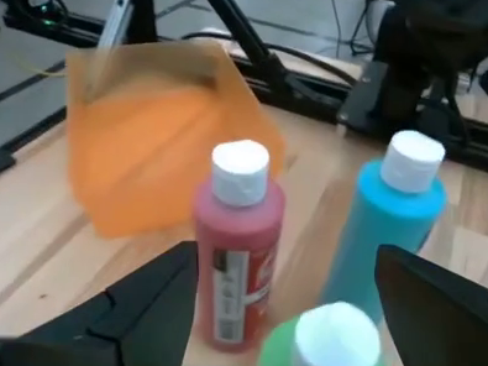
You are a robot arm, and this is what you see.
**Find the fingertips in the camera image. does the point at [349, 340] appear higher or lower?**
lower

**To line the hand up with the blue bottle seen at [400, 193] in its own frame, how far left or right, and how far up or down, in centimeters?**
right 7.0, down 2.1

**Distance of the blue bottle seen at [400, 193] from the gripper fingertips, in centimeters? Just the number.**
13.0

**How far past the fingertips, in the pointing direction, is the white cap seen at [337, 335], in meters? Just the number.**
0.008

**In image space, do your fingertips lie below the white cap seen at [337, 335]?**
no

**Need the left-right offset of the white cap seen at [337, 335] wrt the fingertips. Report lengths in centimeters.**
right 1.7

